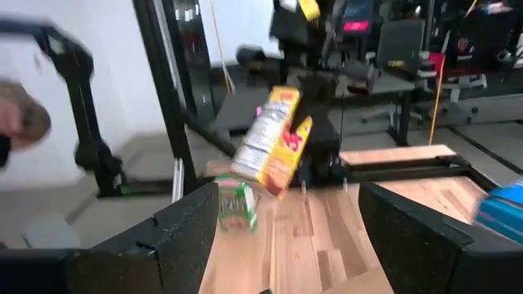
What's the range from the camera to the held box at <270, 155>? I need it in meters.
0.304m
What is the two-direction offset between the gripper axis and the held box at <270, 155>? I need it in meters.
left by 0.006m / down by 0.060m
